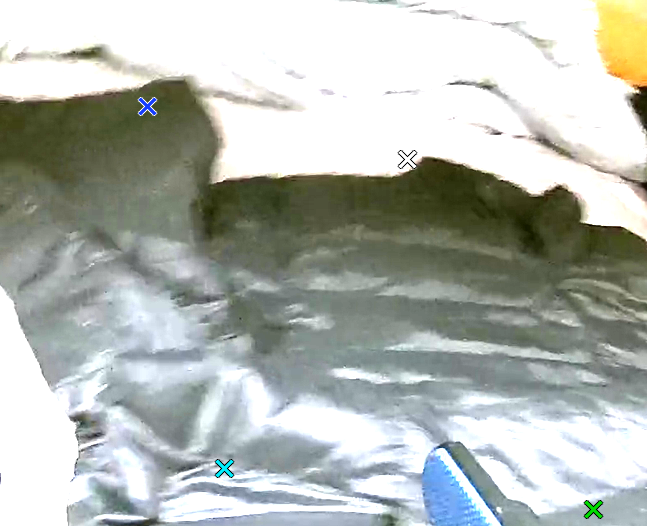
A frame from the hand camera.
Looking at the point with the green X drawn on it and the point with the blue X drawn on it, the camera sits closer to the point with the green X drawn on it.
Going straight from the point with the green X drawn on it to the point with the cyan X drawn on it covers 15.3 centimetres.
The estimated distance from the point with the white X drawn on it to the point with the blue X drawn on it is 28.5 centimetres.
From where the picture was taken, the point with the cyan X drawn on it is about 15.4 centimetres away.
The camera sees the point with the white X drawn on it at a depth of 49.8 centimetres.
